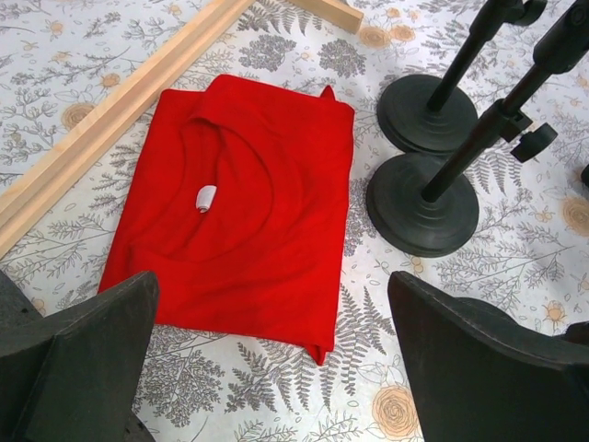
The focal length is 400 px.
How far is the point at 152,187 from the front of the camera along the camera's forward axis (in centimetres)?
35.5

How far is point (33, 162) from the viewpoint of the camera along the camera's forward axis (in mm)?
371

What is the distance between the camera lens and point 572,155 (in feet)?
1.494

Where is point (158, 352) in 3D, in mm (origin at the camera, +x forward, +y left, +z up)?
(315, 110, -106)

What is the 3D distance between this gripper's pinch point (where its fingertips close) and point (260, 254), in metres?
0.190

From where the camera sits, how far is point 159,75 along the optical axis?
40.7cm

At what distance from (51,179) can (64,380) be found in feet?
1.045

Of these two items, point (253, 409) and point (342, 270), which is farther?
point (342, 270)

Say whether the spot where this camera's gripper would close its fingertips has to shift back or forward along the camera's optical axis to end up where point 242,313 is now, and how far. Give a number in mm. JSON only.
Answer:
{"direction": "forward", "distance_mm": 168}

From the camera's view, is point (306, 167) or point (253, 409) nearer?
point (253, 409)

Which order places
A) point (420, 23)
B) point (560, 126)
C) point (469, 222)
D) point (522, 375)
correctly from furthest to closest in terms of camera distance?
1. point (420, 23)
2. point (560, 126)
3. point (469, 222)
4. point (522, 375)

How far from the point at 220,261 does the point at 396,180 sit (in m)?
0.186

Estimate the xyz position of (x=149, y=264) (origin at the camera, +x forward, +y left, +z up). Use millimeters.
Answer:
(316, 118, -35)

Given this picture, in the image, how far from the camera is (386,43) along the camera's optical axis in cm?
49.7

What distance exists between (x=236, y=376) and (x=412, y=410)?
0.479ft

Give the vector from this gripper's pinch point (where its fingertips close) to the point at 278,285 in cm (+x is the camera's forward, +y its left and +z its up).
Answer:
(17.8, 0.7, -3.3)

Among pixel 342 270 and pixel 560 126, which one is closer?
pixel 342 270

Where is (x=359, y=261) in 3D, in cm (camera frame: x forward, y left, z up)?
(37.0, -6.0, -3.7)

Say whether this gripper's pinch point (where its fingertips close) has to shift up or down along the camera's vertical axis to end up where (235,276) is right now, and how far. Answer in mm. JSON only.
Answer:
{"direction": "down", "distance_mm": 26}

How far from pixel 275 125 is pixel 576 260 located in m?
0.326

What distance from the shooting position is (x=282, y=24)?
0.490m

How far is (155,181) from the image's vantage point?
358 mm

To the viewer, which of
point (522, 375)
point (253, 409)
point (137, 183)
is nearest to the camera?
point (522, 375)

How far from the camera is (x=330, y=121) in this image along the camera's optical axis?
1.290 ft

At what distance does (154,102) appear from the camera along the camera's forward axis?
0.414m

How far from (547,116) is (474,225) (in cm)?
20.1

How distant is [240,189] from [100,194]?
134 millimetres
